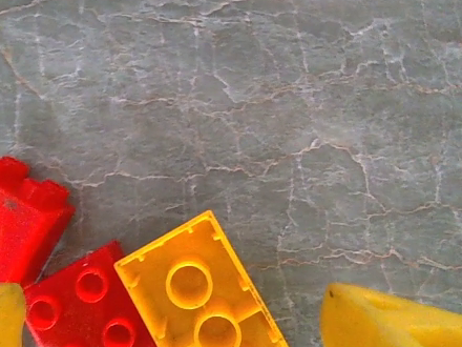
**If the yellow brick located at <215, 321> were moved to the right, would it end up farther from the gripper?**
yes

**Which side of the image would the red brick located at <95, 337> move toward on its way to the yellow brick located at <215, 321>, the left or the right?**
right

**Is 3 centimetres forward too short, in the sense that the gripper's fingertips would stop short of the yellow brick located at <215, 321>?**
no

